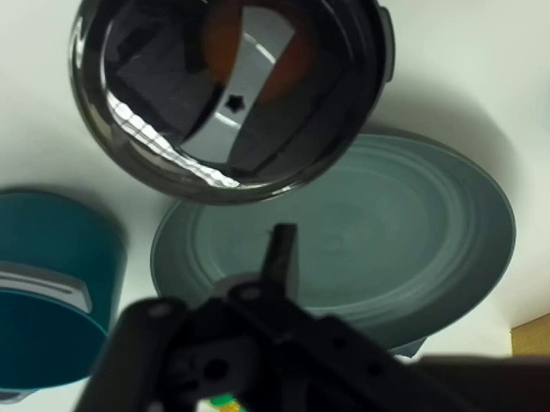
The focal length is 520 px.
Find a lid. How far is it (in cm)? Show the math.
Position in the image: (163, 109)
Endpoints: (69, 61), (392, 61)
Size in pixels = 392 - 69 = 323 px
Real size ≈ 11.9 cm
Depth = focal length · real size / size in pixels = 520 · 11.9 / 323 = 19.2 cm
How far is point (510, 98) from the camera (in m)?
0.329
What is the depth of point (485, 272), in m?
0.393
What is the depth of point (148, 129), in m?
0.207
